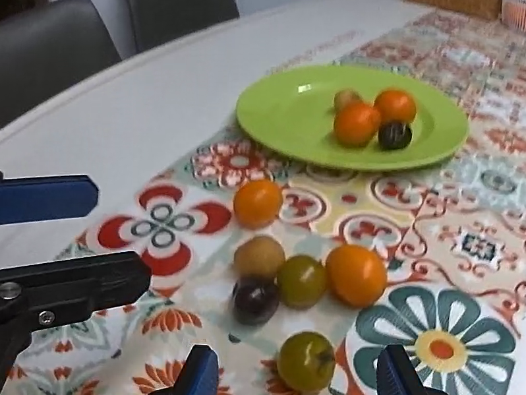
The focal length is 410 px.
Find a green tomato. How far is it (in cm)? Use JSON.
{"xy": [308, 357], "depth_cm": 17.6}
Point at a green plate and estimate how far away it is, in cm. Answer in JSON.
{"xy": [285, 110], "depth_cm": 38.5}
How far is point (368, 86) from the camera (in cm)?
41.9
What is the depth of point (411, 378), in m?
0.10
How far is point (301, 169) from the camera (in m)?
0.32
